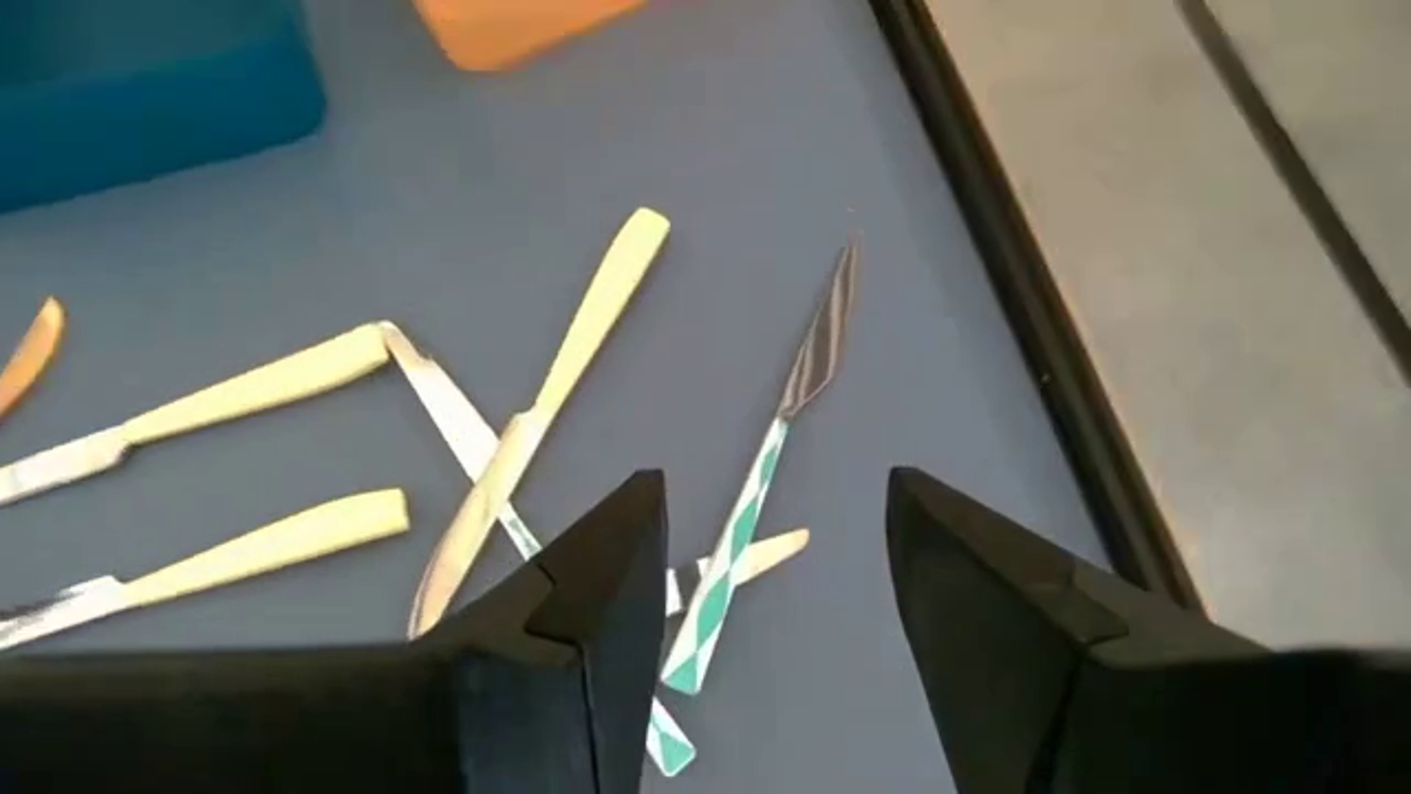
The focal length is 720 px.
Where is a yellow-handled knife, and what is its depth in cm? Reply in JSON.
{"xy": [640, 241], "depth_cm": 34.2}
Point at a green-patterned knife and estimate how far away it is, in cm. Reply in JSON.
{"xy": [816, 365], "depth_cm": 33.7}
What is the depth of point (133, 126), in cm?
31.1
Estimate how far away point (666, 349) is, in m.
0.335
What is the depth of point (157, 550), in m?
0.294
